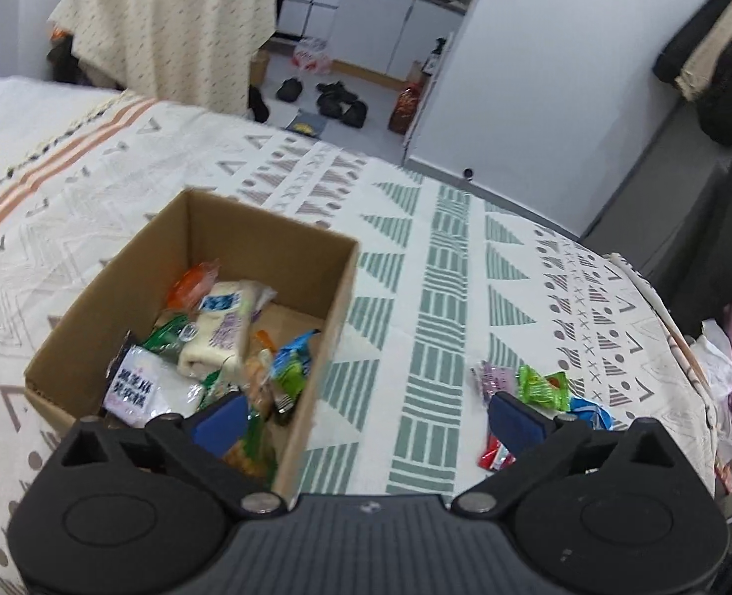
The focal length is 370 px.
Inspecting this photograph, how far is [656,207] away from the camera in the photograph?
1.058m

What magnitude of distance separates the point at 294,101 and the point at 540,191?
131.2 cm

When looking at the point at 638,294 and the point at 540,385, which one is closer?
the point at 540,385

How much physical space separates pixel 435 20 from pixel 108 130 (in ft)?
7.553

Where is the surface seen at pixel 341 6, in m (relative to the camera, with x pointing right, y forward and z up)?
(-0.175, 1.945, 2.002)

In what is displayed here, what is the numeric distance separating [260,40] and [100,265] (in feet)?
2.511

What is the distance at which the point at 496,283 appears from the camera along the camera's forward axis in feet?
1.483

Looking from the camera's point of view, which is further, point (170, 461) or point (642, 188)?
point (642, 188)

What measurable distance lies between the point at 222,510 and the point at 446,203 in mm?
543

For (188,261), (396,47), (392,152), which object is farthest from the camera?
(396,47)

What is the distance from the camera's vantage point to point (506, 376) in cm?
32.9

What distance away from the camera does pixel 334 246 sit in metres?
0.270

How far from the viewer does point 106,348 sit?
0.665 ft

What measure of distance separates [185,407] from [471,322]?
0.297 m

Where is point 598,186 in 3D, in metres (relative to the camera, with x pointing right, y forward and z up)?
(1.032, 1.353, 0.500)

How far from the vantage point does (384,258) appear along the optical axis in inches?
16.76

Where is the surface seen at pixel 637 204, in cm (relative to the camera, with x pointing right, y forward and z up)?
(112.0, 118.8, 39.5)

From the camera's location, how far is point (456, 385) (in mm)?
329

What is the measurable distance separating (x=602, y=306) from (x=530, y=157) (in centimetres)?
111.2

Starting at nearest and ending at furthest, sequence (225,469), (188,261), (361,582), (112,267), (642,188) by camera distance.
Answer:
(361,582), (225,469), (112,267), (188,261), (642,188)

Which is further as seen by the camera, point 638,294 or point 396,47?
point 396,47

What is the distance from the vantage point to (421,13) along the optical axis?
1.887 meters

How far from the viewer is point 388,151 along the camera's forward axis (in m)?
1.607
